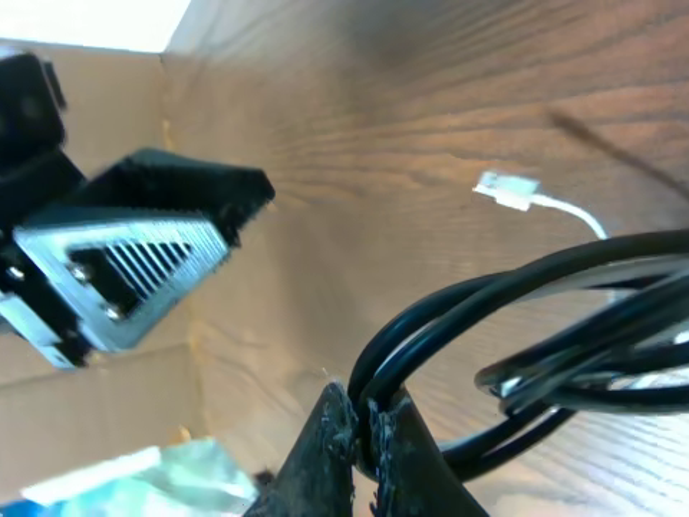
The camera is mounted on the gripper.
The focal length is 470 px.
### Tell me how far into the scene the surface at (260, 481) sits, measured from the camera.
69.4 cm

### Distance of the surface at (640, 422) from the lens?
21.8 cm

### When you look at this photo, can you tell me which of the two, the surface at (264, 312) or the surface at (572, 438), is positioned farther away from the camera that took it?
the surface at (264, 312)

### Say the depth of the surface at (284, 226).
53.4 cm

